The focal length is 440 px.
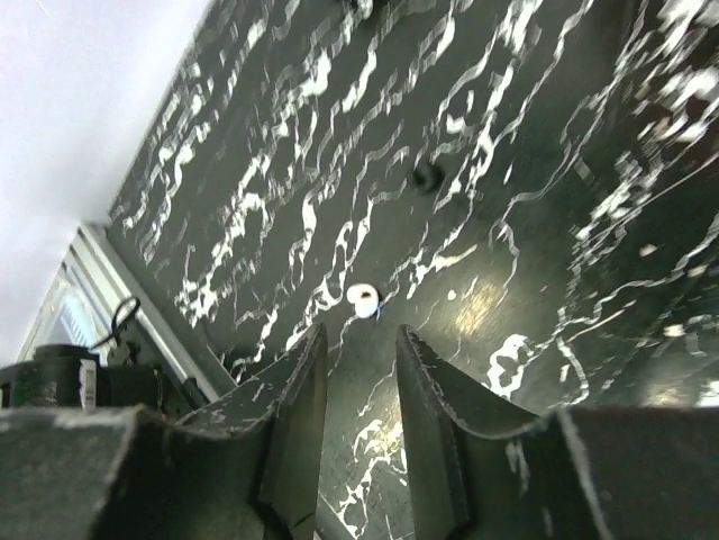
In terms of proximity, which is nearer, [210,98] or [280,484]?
[280,484]

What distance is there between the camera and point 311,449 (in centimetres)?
10.7

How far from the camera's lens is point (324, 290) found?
38.6 cm

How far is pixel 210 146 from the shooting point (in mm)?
502

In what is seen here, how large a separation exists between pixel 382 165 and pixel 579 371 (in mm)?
217

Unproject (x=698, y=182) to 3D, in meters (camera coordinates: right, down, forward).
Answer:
(0.194, -0.053, 0.253)

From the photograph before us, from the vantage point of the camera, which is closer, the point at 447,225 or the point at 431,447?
the point at 431,447

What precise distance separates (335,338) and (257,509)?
12.28 inches

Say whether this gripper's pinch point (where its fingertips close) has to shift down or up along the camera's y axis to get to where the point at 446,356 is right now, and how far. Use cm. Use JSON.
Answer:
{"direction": "down", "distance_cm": 3.9}

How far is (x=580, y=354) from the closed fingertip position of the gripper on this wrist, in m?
0.187

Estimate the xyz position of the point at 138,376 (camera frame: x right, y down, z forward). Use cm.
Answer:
(-22.9, 10.3, 44.4)

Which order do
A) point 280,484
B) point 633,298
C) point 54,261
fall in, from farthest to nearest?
1. point 54,261
2. point 633,298
3. point 280,484

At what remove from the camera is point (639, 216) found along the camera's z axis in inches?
10.48

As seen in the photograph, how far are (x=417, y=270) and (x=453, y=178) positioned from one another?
75 mm

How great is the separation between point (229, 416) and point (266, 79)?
1.526ft

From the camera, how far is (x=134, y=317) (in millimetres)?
524

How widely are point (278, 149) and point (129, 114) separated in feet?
0.933

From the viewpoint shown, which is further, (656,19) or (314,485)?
(656,19)

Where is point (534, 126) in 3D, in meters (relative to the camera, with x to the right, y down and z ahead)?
(0.120, -0.104, 0.308)

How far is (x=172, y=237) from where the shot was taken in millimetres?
517

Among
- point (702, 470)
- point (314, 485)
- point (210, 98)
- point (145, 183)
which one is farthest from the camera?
point (145, 183)

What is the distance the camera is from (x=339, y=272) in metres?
0.380

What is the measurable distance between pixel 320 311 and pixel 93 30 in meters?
0.446

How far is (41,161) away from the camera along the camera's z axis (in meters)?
0.557

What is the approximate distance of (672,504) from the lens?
0.029 metres

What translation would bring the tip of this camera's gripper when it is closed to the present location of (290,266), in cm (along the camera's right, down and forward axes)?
(-6.7, -2.8, 26.2)

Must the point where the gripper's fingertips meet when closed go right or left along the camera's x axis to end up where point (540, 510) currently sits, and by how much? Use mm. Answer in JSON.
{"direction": "right", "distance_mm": 16}
